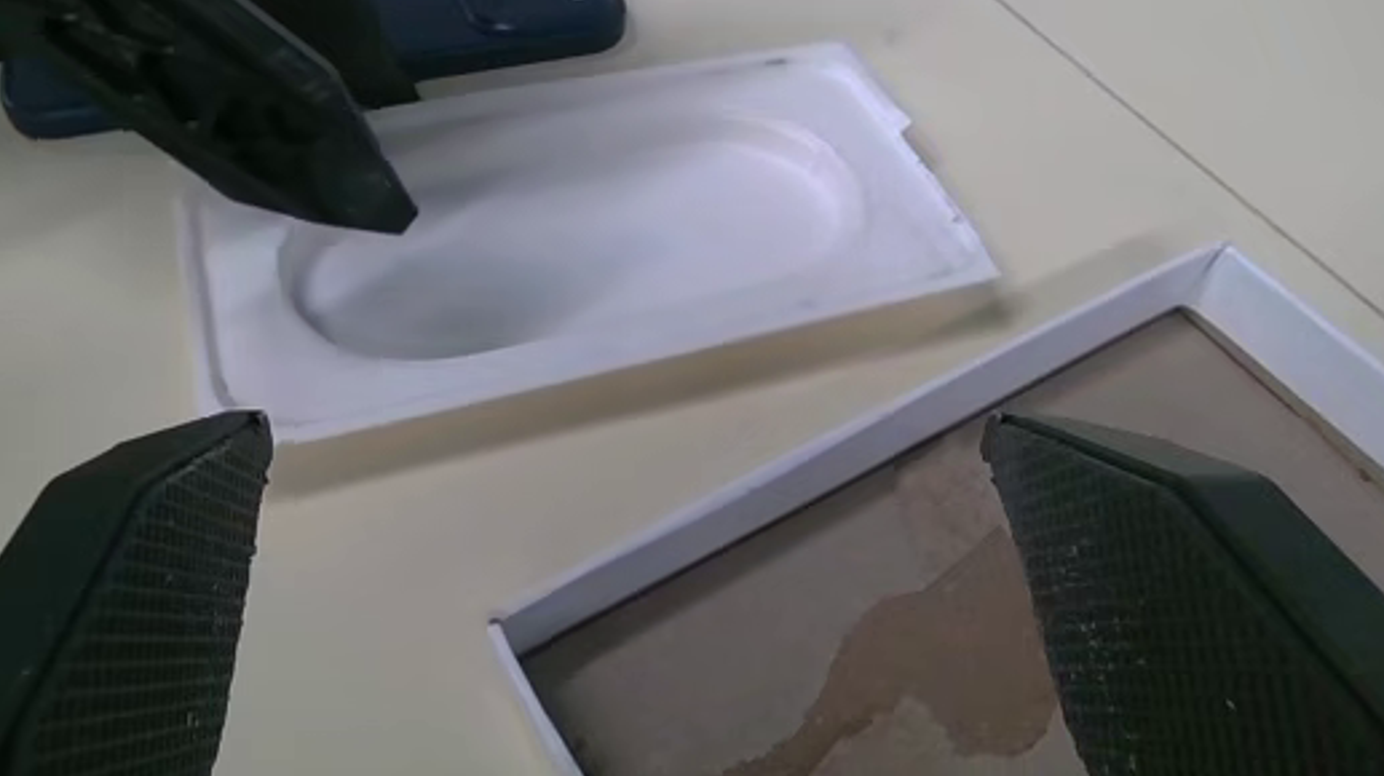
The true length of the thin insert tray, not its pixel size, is 17.5 centimeters.
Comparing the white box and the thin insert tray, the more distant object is the thin insert tray.
